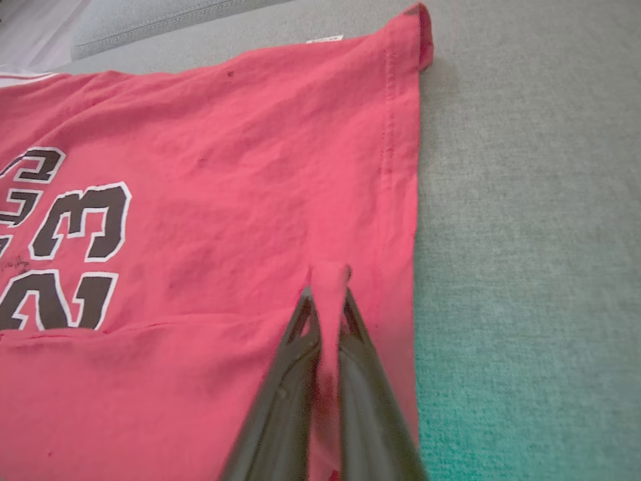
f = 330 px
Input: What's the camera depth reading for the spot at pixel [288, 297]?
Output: 5.2 inches
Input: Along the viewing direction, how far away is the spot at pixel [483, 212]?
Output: 5.6 inches
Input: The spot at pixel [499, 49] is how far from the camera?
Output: 7.7 inches
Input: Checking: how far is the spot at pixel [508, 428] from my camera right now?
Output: 4.1 inches
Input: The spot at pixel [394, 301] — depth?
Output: 4.6 inches
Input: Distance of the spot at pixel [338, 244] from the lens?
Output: 5.5 inches
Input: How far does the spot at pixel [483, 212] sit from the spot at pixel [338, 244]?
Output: 2.5 inches
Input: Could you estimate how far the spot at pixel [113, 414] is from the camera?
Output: 4.6 inches
